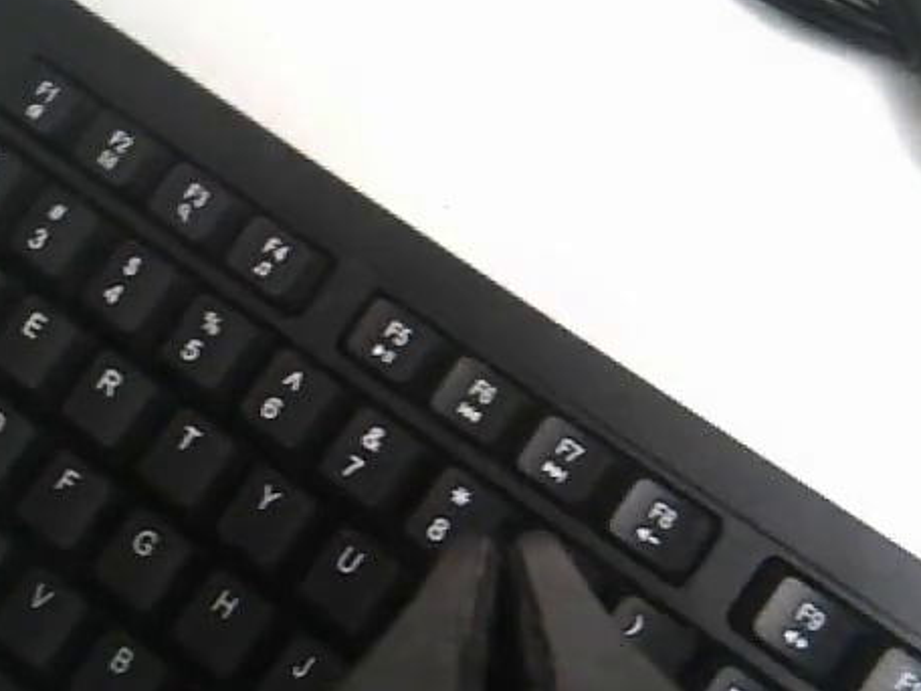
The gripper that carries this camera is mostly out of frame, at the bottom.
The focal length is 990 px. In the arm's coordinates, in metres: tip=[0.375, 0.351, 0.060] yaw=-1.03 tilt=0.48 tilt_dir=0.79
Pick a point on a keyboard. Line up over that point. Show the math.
Keyboard: pixel (182, 409)
Spot straight below the gripper: (530, 608)
Offset right in the picture: about -0.065 m
Offset up in the picture: about 0.033 m
Picture right, in the arm's axes = (cos(yaw), sin(yaw)) = (cos(-1.03), sin(-1.03)) = (0.515, -0.857)
Picture up, in the arm's axes = (-sin(yaw), cos(yaw)) = (0.857, 0.515)
Move = offset right * picture right + offset up * picture up = -0.065 * (0.515, -0.857) + 0.033 * (0.857, 0.515) = (-0.005, 0.073) m
Target = tip + move = (0.375, 0.351) + (-0.005, 0.073) = (0.370, 0.424) m
Distance to move = sqrt((-0.005)^2 + 0.073^2) = 0.073 m
Already lined up (within 0.02 m)? 0.073 >= 0.02, so no
